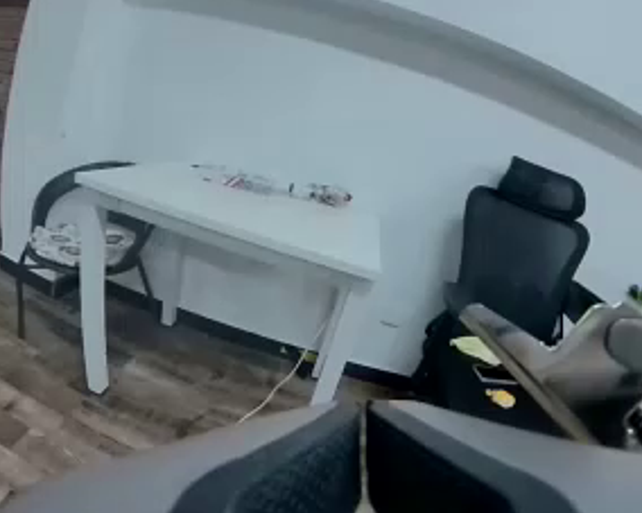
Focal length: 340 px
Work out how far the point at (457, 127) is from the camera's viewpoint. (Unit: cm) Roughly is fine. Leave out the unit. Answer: 116
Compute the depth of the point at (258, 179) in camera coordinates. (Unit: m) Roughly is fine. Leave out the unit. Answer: 1.14
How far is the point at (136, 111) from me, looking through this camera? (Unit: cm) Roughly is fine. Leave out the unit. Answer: 130
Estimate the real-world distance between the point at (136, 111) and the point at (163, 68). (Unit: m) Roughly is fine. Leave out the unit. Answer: 0.22
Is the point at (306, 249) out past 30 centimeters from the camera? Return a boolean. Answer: true
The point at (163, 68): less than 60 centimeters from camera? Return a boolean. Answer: false
